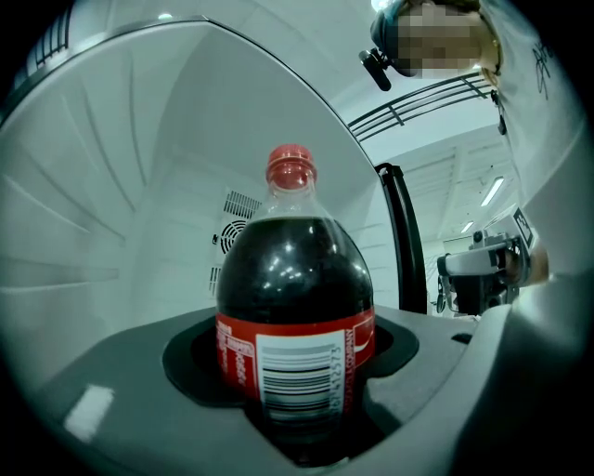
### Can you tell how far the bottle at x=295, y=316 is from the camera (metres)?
0.073 m

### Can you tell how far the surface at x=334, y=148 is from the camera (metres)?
0.209 m

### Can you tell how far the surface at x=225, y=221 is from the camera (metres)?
0.239 m

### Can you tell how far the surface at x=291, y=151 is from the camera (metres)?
0.106 m

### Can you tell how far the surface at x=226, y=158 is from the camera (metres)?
0.228 m

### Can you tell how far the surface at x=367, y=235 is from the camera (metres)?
0.258 m

